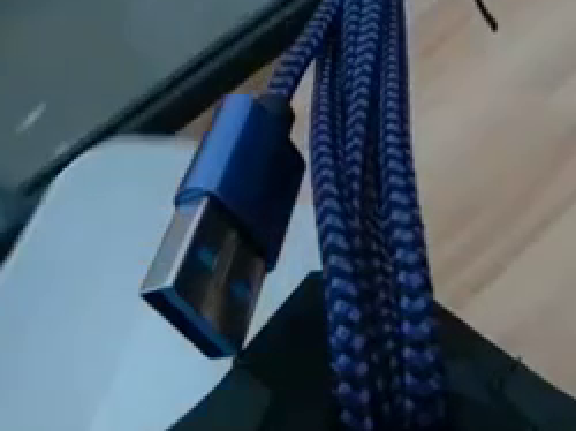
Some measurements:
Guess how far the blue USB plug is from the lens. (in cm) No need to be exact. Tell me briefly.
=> 9cm, roughly.
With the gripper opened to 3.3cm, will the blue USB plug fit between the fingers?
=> yep
